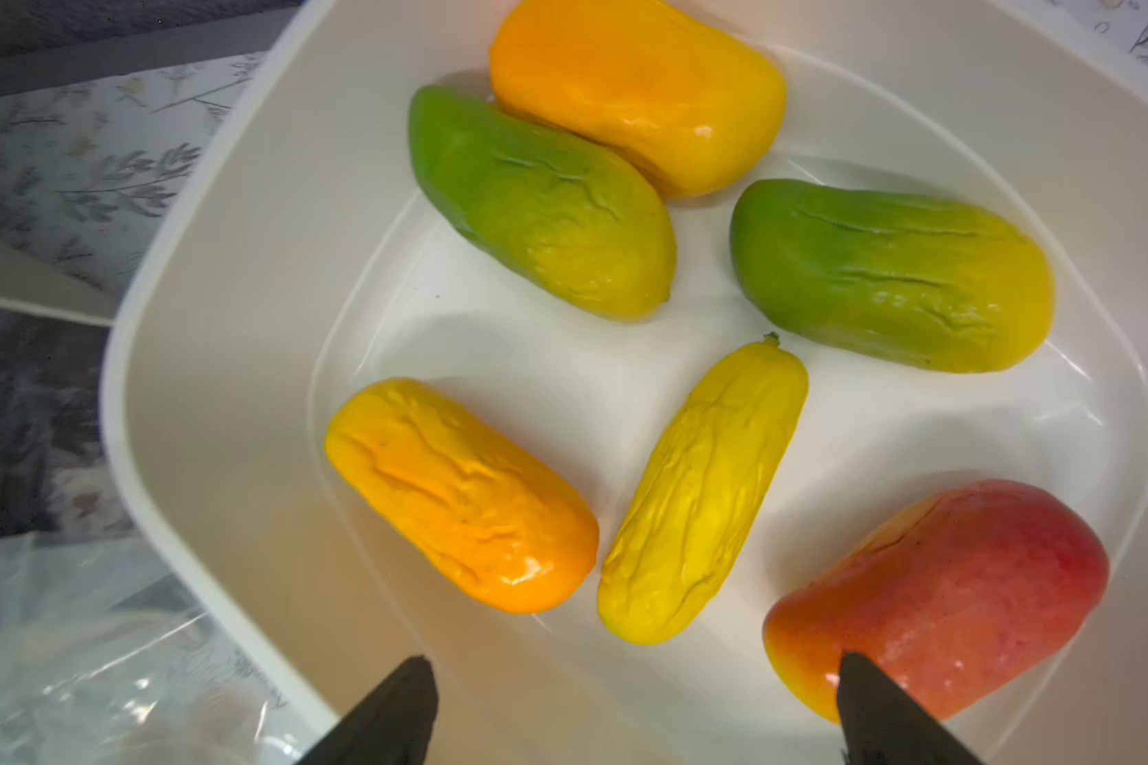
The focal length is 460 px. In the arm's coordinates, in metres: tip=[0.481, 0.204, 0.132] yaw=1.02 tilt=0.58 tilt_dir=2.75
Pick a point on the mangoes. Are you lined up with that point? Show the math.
Mangoes: pixel (699, 493)
Spot straight below the gripper: (652, 588)
Gap right in the picture ≈ 0.017 m
Gap up in the picture ≈ 0.033 m
Picture right, in the arm's axes = (cos(yaw), sin(yaw)) = (cos(1.02), sin(1.02)) = (0.523, 0.852)
Picture up, in the arm's axes = (-sin(yaw), cos(yaw)) = (-0.852, 0.523)
Move = gap right × picture right + gap up × picture up = 0.017 × (0.523, 0.852) + 0.033 × (-0.852, 0.523) = (-0.019, 0.032) m
Target = tip + move = (0.481, 0.204) + (-0.019, 0.032) = (0.462, 0.236) m
Length of the move = √((-0.019)² + 0.032²) = 0.037 m
Lined up (within 0.02 m)? 0.037 ≥ 0.02, so no
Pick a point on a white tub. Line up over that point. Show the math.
White tub: pixel (197, 429)
Spot straight below the gripper: (652, 588)
Gap right in the picture ≈ -0.166 m
Gap up in the picture ≈ 0.052 m
Picture right, in the arm's axes = (cos(yaw), sin(yaw)) = (cos(1.02), sin(1.02)) = (0.523, 0.852)
Picture up, in the arm's axes = (-sin(yaw), cos(yaw)) = (-0.852, 0.523)
Move = gap right × picture right + gap up × picture up = -0.166 × (0.523, 0.852) + 0.052 × (-0.852, 0.523) = (-0.131, -0.114) m
Target = tip + move = (0.481, 0.204) + (-0.131, -0.114) = (0.350, 0.090) m
Length of the move = √((-0.131)² + (-0.114)²) = 0.174 m
Lined up already (within 0.02 m)? 0.174 ≥ 0.02, so no
